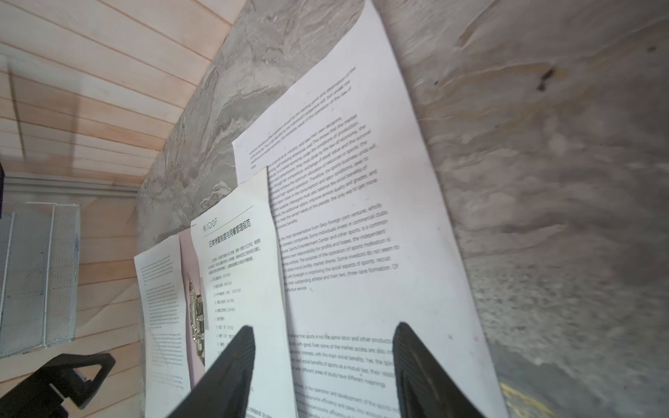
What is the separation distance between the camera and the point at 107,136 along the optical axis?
552 millimetres

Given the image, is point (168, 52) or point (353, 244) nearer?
point (353, 244)

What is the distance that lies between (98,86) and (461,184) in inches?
23.45

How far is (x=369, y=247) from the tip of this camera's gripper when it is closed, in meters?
0.08

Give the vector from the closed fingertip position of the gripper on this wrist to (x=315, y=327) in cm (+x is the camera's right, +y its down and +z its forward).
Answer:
(-0.2, 4.7, 10.2)

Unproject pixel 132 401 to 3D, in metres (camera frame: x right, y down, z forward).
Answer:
(-0.550, 0.549, 0.693)

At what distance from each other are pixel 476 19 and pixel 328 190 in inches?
5.13

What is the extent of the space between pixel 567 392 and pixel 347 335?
0.11m

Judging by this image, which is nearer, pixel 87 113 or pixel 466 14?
pixel 466 14

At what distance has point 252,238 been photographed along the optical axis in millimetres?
264

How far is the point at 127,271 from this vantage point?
76.3cm

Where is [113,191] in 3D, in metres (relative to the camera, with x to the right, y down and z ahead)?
(-0.673, -0.041, 0.769)

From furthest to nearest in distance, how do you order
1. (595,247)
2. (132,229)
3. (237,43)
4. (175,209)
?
(132,229) → (175,209) → (237,43) → (595,247)

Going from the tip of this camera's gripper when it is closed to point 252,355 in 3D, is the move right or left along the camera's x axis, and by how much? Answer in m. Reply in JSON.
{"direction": "left", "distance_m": 0.024}

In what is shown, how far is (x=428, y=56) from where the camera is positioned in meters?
0.14

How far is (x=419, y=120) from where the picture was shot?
143mm

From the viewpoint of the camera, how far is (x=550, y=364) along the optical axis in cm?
10.1

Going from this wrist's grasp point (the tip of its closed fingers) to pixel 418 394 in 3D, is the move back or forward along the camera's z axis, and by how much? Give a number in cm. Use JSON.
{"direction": "back", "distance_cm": 2.2}

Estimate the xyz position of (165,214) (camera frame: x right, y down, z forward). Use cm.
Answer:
(-34.2, 2.1, 52.4)

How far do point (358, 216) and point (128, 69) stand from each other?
1.588ft

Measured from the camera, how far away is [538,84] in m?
0.11

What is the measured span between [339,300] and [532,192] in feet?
0.44

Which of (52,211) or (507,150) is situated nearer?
(507,150)

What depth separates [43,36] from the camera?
13.21 inches

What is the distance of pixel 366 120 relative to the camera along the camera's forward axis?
16.9cm

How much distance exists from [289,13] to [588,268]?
0.937ft

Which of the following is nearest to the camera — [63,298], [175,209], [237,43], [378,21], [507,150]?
[507,150]
